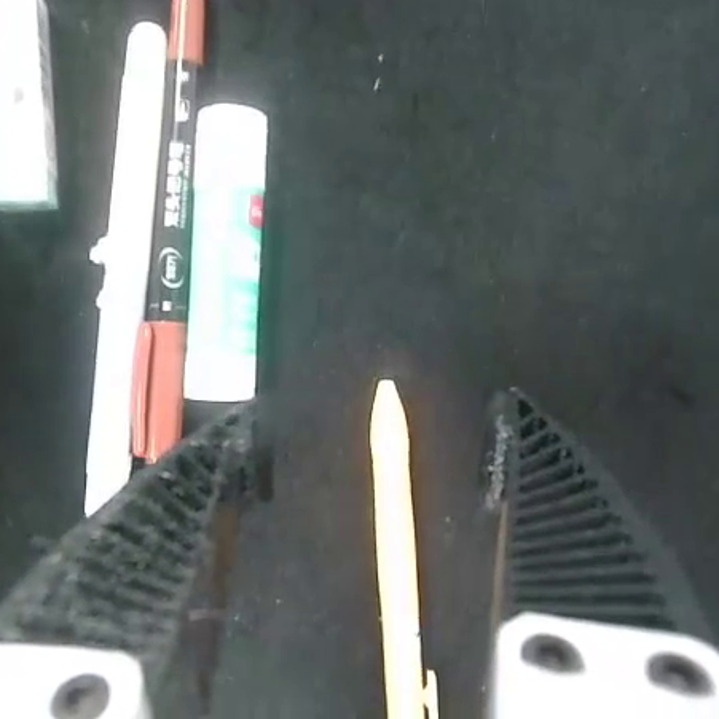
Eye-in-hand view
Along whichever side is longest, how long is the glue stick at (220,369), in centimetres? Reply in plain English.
In real life, the glue stick at (220,369) is about 8.1 centimetres long.

